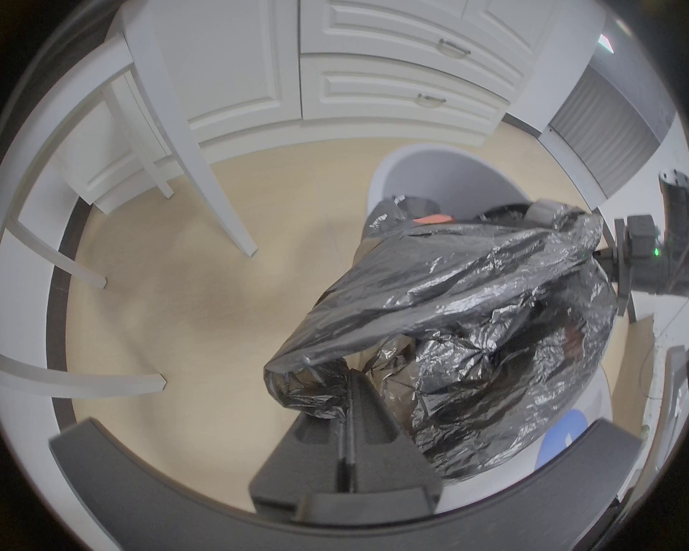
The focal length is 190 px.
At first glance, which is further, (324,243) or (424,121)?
(424,121)

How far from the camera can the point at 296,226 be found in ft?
1.268

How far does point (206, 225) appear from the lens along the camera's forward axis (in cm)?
36.9

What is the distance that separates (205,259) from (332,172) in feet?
1.238

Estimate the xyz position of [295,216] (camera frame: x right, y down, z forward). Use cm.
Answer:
(-10.7, -13.2, 39.6)

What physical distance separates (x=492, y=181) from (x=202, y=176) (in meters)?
0.344

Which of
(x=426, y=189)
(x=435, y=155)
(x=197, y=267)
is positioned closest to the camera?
(x=435, y=155)

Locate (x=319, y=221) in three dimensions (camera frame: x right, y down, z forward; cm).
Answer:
(-5.5, -11.9, 39.6)

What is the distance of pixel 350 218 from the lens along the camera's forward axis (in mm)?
406

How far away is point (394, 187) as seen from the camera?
0.161 m

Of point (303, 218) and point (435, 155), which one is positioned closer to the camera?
point (435, 155)

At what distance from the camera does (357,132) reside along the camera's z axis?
1.668ft

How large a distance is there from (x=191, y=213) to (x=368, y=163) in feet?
1.637

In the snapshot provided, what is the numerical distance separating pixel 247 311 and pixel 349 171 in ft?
1.388

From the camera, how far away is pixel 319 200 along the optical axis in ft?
1.368

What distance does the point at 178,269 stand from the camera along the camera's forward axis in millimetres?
325

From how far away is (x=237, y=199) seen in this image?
40.2 centimetres

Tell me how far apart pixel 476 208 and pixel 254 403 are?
1.488 ft

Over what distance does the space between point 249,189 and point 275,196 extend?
8.0 cm

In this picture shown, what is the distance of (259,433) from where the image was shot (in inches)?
9.48

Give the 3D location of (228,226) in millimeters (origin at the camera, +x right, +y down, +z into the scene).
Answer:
(-180, -77, 255)

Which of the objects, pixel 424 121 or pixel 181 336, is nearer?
pixel 181 336

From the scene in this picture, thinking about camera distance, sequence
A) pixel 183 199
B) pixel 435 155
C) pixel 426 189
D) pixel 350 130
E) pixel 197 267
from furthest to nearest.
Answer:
1. pixel 350 130
2. pixel 183 199
3. pixel 197 267
4. pixel 426 189
5. pixel 435 155
